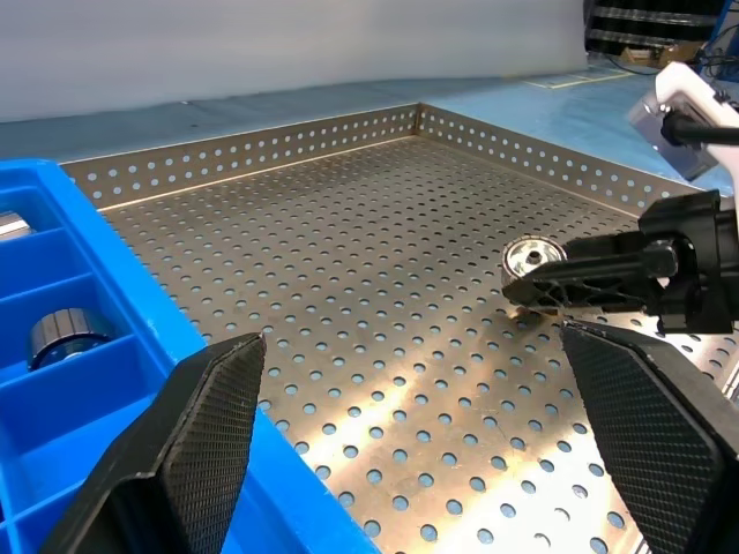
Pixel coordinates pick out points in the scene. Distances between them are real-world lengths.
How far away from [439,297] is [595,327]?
0.20 m

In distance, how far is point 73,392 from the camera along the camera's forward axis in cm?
17.8

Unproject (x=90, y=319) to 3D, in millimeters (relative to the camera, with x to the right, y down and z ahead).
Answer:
(-122, 15, 196)

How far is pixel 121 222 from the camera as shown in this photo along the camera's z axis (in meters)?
0.35

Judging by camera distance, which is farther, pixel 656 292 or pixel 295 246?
pixel 295 246

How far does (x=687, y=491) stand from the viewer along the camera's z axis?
6.4cm

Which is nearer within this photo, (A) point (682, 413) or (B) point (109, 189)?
(A) point (682, 413)

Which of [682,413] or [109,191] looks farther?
[109,191]

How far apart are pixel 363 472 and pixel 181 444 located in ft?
0.47

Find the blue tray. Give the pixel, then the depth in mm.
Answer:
[105,382], 185 mm

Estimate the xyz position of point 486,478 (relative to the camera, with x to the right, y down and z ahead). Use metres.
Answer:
(0.049, 0.084, 0.197)

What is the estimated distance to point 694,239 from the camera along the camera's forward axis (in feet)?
0.63

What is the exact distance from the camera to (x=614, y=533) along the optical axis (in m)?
0.18

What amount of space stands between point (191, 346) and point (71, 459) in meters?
0.07

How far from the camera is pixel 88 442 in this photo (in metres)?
0.18

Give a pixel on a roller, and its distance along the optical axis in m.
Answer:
(68, 335), 0.182 m

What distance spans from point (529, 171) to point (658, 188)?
0.13 meters

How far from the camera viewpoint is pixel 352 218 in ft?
1.25

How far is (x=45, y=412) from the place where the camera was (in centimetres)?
17.4
